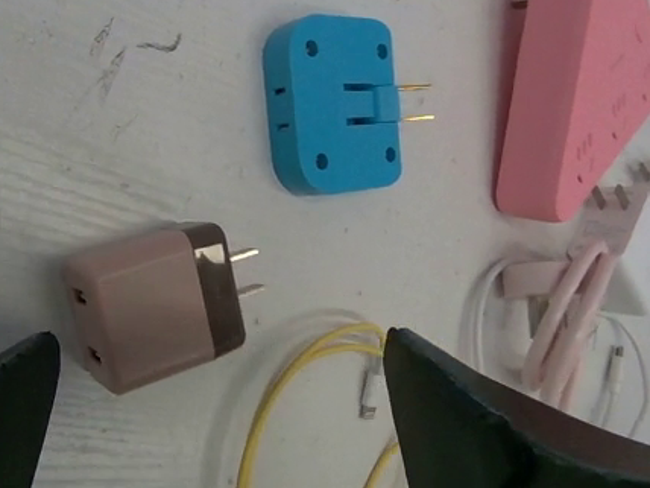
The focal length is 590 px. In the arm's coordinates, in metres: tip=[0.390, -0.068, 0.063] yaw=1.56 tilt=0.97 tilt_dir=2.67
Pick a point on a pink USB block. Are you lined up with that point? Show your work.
Pink USB block: at (596, 61)
Going straight down, the gripper lands at: (178, 325)
Offset right in the image ≈ 0.206 m
Offset up in the image ≈ 0.106 m
Image right, in the arm's axes = (cos(yaw), sin(yaw)) = (cos(1.56), sin(1.56)) = (0.011, 1.000)
Image up, in the arm's axes = (-sin(yaw), cos(yaw)) = (-1.000, 0.011)
Move = offset right × image right + offset up × image up = 0.206 × (0.011, 1.000) + 0.106 × (-1.000, 0.011) = (-0.104, 0.207) m
New position = tip + move = (0.390, -0.068) + (-0.104, 0.207) = (0.286, 0.139) m
Length of the move = √((-0.104)² + 0.207²) = 0.232 m
Lined up (within 0.02 m)? 0.232 ≥ 0.02, so no
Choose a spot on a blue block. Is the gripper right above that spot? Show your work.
Blue block: at (328, 64)
Going straight down, the gripper lands at: (178, 325)
Offset right in the image ≈ 0.064 m
Offset up in the image ≈ 0.087 m
Image right, in the arm's axes = (cos(yaw), sin(yaw)) = (cos(1.56), sin(1.56)) = (0.011, 1.000)
Image up, in the arm's axes = (-sin(yaw), cos(yaw)) = (-1.000, 0.011)
Move = offset right × image right + offset up × image up = 0.064 × (0.011, 1.000) + 0.087 × (-1.000, 0.011) = (-0.086, 0.065) m
New position = tip + move = (0.390, -0.068) + (-0.086, 0.065) = (0.304, -0.003) m
Length of the move = √((-0.086)² + 0.065²) = 0.108 m
Lined up (within 0.02 m)? 0.108 ≥ 0.02, so no
